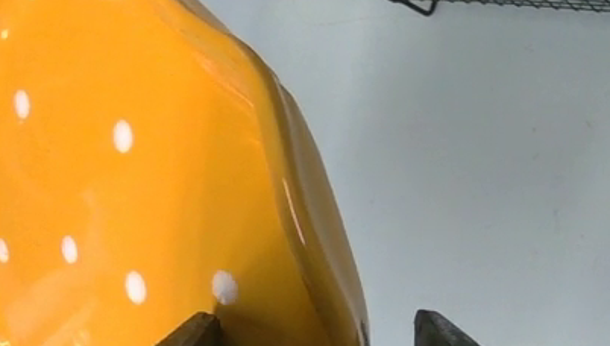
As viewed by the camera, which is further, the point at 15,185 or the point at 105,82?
the point at 15,185

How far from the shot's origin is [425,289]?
47.0 cm

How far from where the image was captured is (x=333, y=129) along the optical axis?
57.1cm

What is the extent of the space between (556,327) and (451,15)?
240 mm

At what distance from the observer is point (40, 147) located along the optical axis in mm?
184

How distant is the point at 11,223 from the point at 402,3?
1.184 feet

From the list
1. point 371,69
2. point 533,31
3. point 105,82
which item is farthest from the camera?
point 371,69

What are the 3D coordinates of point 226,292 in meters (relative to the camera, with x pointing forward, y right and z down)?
(0.140, -0.017, 0.026)

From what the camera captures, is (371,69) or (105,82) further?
(371,69)

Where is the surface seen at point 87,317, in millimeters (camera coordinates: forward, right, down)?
(178, -60, 40)

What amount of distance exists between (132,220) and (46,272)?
4.8cm

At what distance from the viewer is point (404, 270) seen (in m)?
0.487

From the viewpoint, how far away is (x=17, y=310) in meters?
0.205

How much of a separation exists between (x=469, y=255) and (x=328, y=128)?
0.602 ft

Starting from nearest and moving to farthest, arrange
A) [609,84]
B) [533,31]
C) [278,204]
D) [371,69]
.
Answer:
[278,204]
[609,84]
[533,31]
[371,69]

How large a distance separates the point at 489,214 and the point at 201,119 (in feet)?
1.112

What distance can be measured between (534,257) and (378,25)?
9.41 inches

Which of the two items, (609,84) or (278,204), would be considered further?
(609,84)

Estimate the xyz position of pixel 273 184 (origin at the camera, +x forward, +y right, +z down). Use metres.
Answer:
(0.123, -0.006, 0.002)

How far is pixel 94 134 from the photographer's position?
16.7cm

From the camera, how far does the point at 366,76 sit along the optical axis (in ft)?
1.807

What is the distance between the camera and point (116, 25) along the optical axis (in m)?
0.154

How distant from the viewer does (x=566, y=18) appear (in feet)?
1.402
